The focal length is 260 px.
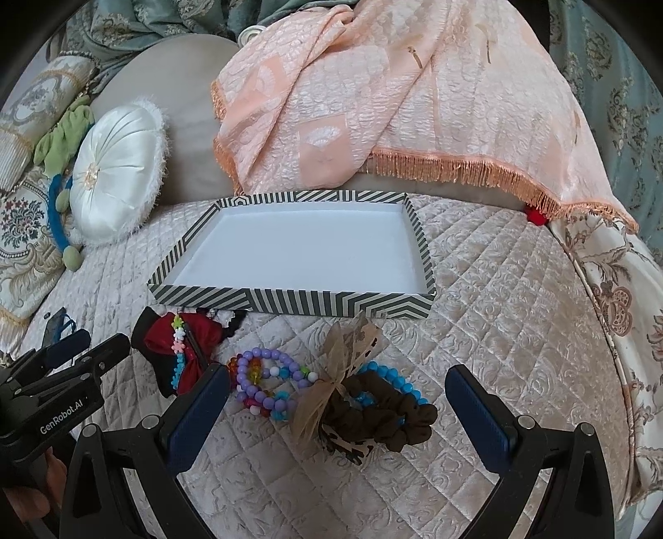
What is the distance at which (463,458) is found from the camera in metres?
0.153

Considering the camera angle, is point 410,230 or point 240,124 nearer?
point 410,230

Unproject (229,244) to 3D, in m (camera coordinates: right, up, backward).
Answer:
(-0.159, 0.076, -0.362)

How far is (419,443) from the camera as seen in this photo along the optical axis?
15.7 cm

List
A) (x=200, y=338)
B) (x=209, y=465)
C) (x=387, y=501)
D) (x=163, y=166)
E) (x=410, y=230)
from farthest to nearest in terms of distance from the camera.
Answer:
(x=163, y=166) > (x=410, y=230) > (x=200, y=338) > (x=209, y=465) > (x=387, y=501)

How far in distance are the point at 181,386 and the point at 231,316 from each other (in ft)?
0.348

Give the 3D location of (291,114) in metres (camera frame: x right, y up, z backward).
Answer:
(-0.080, 0.340, -0.390)

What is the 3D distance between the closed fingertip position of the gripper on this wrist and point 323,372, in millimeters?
99

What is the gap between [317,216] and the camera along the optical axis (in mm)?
395

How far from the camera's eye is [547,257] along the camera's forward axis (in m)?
0.321

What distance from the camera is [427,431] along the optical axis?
16.0cm

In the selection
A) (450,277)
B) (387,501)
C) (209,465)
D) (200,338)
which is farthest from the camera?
(450,277)

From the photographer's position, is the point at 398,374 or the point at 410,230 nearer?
the point at 398,374

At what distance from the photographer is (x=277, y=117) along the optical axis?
1.247ft

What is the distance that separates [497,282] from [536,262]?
115mm

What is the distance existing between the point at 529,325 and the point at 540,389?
0.269 feet

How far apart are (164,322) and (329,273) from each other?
0.635 ft

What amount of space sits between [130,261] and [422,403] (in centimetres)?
52.7

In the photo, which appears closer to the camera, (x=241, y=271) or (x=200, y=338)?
(x=200, y=338)

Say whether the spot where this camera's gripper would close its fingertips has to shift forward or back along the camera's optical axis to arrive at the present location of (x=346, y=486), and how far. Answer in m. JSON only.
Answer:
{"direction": "forward", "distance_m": 0.020}

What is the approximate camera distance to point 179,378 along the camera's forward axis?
18.9cm

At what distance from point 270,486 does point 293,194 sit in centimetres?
39.9

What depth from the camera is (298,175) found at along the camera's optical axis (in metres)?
0.438

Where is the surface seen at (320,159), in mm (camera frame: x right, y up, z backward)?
(-24, 244, -415)

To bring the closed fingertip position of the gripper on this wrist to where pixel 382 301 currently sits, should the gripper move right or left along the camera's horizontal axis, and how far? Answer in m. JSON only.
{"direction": "right", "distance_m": 0.043}

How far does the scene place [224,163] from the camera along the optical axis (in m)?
0.439

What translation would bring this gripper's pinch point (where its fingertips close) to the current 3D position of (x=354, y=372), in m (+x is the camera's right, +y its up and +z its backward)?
(0.015, -0.023, -0.062)
